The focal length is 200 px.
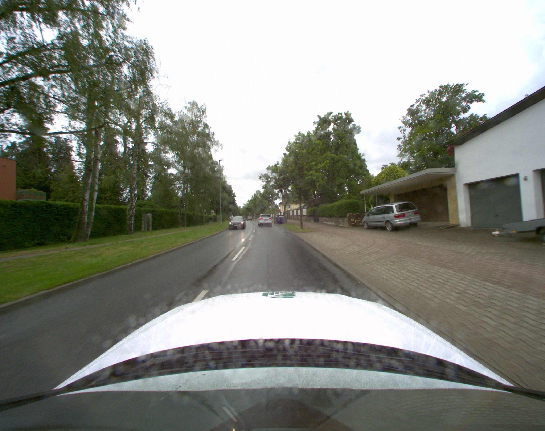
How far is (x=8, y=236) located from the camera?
35.3 ft

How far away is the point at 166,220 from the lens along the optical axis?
27396 mm

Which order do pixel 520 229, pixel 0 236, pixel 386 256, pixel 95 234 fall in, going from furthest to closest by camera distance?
pixel 95 234, pixel 0 236, pixel 520 229, pixel 386 256

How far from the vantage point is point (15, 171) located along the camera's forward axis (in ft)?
70.4

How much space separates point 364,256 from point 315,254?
172cm

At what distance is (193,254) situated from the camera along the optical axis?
8.32m

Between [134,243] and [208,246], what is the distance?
3744mm

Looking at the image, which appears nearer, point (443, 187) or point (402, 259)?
point (402, 259)

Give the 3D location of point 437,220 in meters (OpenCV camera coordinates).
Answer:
(10.08, 0.37, 12.77)

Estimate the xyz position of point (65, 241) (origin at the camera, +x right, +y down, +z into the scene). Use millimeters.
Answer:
(-14240, 1807, 13806)

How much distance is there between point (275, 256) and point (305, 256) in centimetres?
108

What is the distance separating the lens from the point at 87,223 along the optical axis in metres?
12.9

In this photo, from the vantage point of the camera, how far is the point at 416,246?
7.29 meters

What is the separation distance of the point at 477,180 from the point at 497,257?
7180 mm

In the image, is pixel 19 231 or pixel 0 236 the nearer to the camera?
pixel 0 236

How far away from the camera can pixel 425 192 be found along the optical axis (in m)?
13.7

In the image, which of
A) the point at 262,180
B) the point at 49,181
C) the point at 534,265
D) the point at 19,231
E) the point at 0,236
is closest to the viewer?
the point at 534,265

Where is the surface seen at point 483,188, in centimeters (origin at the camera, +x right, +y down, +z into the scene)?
(1010, -125, 996)

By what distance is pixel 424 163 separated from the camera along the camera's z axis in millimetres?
30258

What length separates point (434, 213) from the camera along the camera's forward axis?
12.9 meters

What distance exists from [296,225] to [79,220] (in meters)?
18.3

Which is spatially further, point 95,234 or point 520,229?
point 95,234

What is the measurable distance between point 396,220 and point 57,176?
46582 mm
